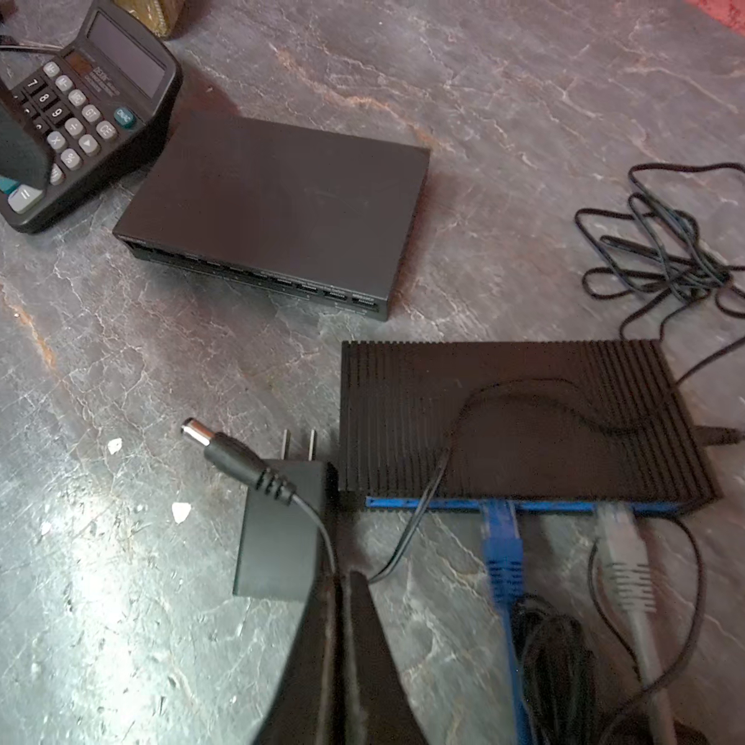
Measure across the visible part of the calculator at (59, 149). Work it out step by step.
True size ~ 14.7 cm
Opposite edges: (1, 213), (159, 41)
Apparent size = sqrt((159 - 1)**2 + (213 - 41)**2) = 234 px
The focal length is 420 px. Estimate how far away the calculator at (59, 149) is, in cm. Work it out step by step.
Distance from the camera = focal length * true size / apparent size = 420 * 14.7 / 234 = 26.4 cm
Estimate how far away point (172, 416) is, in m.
0.21
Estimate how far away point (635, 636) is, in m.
0.14
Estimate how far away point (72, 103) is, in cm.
28.7
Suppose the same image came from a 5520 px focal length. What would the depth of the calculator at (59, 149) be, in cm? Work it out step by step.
Distance from the camera = focal length * true size / apparent size = 5520 * 14.7 / 234 = 346.8 cm
